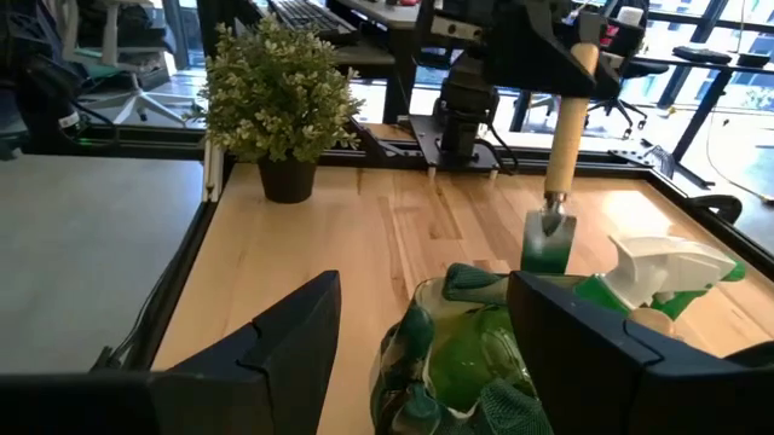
[request] Seen through the back of a slide of this image, which side holds the wooden-handled trowel, left or right?
[reply] left
[request] If the robot shifts sideways to the camera's right, does it go away from or toward the wooden handle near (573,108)?
[reply] toward
[request] Would a small leftward step of the gripper, as seen by the wrist camera, shrink its side-to-side gap to the wooden handle?
[reply] no
[request] Which edge of the wooden-handled trowel, left or right as the camera sees it, should a person grab to hold it at the end nearest the gripper?
[reply] left
